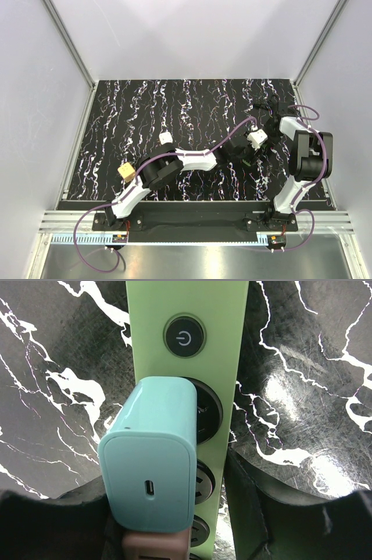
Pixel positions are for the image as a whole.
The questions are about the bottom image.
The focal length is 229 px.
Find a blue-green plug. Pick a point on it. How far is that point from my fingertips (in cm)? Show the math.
Where the fingertips would meet: pixel (185, 452), depth: about 14.9 cm
Blue-green plug: pixel (151, 467), depth: about 7.0 cm
Ahead = object depth - fingertip depth = 7.0 - 14.9 = -7.9 cm
Right of the fingertips: about -0.9 cm
Down from the fingertips: about -0.6 cm
Straight-line distance = sqrt(ahead^2 + right^2 + down^2) = sqrt((-7.9)^2 + (-0.9)^2 + (-0.6)^2) = 8.0 cm
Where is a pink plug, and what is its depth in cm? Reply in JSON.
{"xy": [154, 549], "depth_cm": 6.4}
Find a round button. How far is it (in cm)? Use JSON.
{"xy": [184, 337], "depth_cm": 9.0}
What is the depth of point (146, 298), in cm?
8.5
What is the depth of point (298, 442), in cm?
14.0
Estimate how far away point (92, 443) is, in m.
0.17
